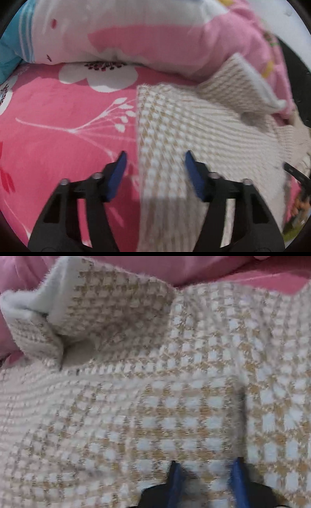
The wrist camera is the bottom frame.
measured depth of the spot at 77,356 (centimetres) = 26.9
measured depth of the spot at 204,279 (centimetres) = 25.5
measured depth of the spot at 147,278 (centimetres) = 21.9
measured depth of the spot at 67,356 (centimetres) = 28.2
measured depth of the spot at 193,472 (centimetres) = 11.6
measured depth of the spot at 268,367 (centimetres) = 14.1
